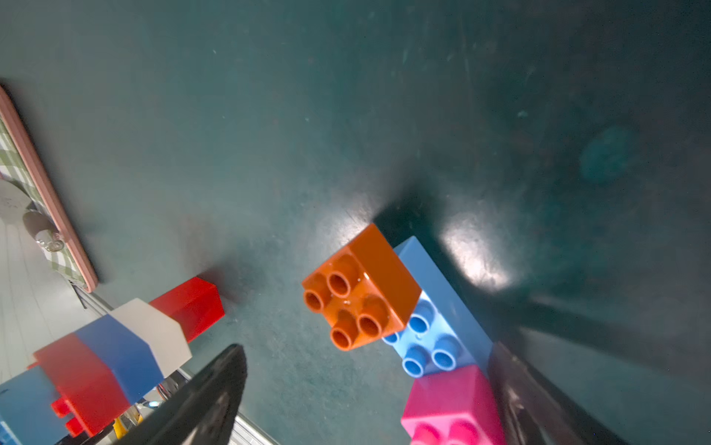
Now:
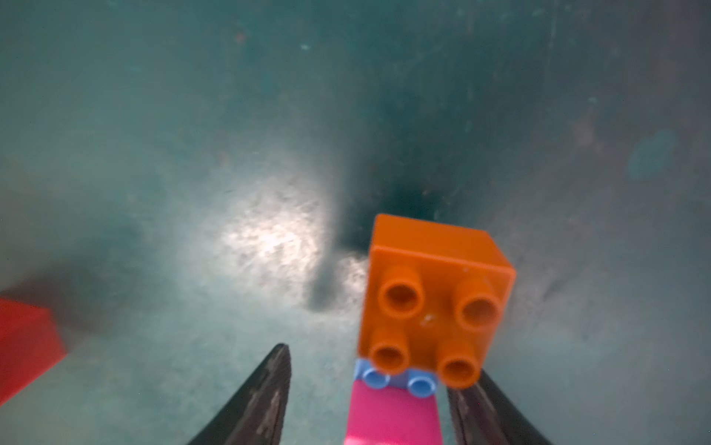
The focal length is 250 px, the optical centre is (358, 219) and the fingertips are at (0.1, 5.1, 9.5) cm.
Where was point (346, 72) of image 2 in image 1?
[332, 129]
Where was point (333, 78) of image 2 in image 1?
[325, 134]
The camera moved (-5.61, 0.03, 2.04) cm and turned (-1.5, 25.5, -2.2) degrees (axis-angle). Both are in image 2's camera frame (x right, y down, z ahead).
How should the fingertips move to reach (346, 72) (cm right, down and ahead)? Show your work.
Match in image 1: (332, 129)
Lens distortion: small
Without the rotation = (332, 129) rotated by (1.5, -25.5, 2.2) degrees = (209, 103)
Disparity in x = 209 − 346 = -137 px
Pixels from centre = 209 − 358 = -149 px
Depth = (focal length × move right − pixels from centre × move ahead) / disparity = (250 × (-5.61) − (-149) × 2.04) / (-137) = (-1402.5 − (-303.96)) / (-137) = -1098.54 / (-137) = 8.0 cm
Right of the camera ≈ -0.4 cm
Down from the camera ≈ -4.4 cm
From the fingertips = (right, down, depth) − fingertips = (-0.4, -4.4, 8.0) − (0.1, 5.1, 9.5) = (-0.5, -9.5, -1.5) cm
Is that point where the fingertips would close? no
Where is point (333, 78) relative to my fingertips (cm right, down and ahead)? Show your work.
Match in image 1: (325, 134)
Lens distortion: small
Without the rotation = (325, 134) rotated by (1.5, -25.5, 2.2) degrees = (199, 107)
Disparity in x = 199 − 333 = -134 px
Pixels from centre = 199 − 358 = -159 px
Depth = (focal length × move right − pixels from centre × move ahead) / disparity = (250 × (-5.61) − (-159) × 2.04) / (-134) = (-1402.5 − (-324.36)) / (-134) = -1078.14 / (-134) = 8.0 cm
Right of the camera ≈ -0.8 cm
Down from the camera ≈ -4.3 cm
From the fingertips = (right, down, depth) − fingertips = (-0.8, -4.3, 8.0) − (0.1, 5.1, 9.5) = (-0.9, -9.4, -1.5) cm
Is that point where the fingertips would close? no
